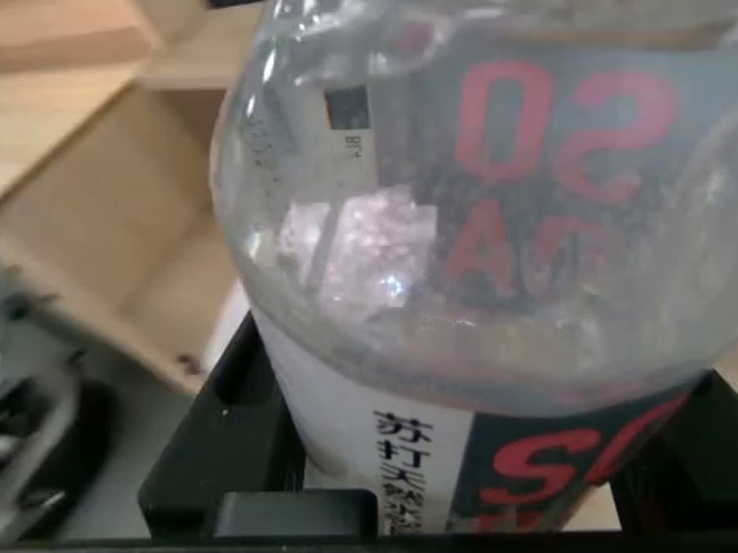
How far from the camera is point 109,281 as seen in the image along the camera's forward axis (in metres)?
0.899

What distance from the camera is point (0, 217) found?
0.749m

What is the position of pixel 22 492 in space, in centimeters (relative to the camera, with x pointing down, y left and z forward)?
(63.0, 100.6, 149.6)

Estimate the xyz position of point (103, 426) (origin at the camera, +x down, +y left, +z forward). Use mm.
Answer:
(490, 863, 1671)

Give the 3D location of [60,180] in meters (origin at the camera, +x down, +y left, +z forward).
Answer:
(-0.149, 0.476, 0.794)

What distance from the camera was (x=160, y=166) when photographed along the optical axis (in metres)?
0.906

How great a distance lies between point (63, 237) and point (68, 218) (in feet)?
0.100

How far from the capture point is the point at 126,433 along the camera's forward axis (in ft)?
5.307

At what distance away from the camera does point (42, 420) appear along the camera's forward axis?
5.400ft

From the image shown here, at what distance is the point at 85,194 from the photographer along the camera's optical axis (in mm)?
830

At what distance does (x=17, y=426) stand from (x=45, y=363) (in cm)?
20.4

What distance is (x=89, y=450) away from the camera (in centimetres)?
161.6

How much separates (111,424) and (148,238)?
1.020 metres

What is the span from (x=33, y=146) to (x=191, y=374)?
45.4 cm

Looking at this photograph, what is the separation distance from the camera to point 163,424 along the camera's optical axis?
5.144 feet

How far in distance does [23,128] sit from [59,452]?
3.614ft

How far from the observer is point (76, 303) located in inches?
33.84

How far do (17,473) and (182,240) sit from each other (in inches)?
45.52
